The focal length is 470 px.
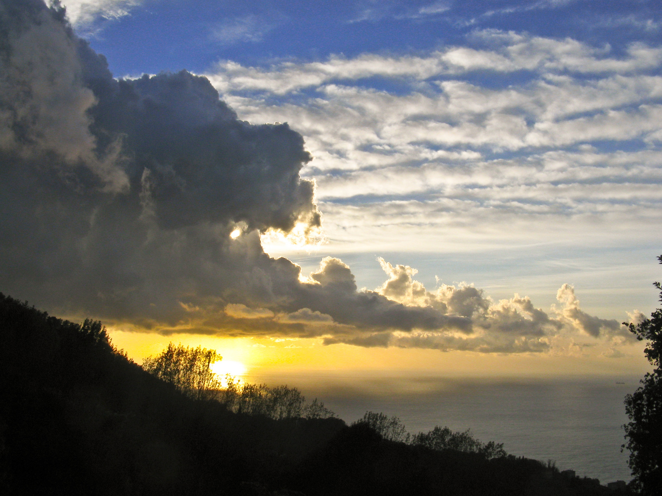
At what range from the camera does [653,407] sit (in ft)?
89.1

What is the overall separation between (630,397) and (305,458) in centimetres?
3587

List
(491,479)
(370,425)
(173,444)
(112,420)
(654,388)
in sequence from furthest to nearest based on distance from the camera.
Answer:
(370,425) > (491,479) > (173,444) > (112,420) > (654,388)

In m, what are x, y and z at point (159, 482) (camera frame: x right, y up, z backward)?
(-12.41, -16.96, -33.62)

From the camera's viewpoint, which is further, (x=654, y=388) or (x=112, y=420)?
(x=112, y=420)

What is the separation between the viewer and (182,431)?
157 ft

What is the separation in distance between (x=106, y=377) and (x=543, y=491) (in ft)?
171

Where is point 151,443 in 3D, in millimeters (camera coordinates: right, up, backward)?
(-15133, -16570, -39312)

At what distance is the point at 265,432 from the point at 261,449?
18.9m

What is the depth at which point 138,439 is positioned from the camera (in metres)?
37.8

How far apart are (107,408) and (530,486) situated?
4713 centimetres

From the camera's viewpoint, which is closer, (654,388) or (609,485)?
(654,388)

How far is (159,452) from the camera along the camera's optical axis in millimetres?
37969

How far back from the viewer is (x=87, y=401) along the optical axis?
3662 cm

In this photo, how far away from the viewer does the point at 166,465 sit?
1436 inches

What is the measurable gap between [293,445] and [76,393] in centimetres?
3629

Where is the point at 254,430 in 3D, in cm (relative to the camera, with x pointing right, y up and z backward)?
(-1110, -2649, -6744)

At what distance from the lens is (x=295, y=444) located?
6631 centimetres

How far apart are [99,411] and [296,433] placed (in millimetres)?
45718

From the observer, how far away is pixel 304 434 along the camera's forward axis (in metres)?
74.1

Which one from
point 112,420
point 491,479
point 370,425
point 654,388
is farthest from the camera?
point 370,425

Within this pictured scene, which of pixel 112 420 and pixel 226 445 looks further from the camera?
pixel 226 445

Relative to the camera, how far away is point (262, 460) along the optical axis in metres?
47.0
